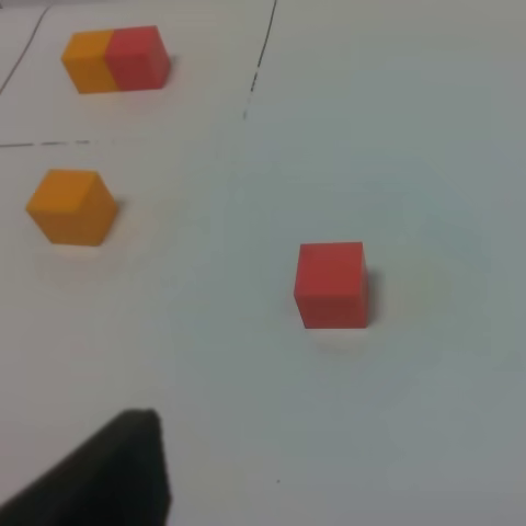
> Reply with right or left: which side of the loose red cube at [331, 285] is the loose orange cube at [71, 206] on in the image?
left
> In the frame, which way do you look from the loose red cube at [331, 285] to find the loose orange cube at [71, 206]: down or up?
up
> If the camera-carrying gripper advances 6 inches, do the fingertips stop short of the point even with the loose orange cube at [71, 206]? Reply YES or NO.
YES
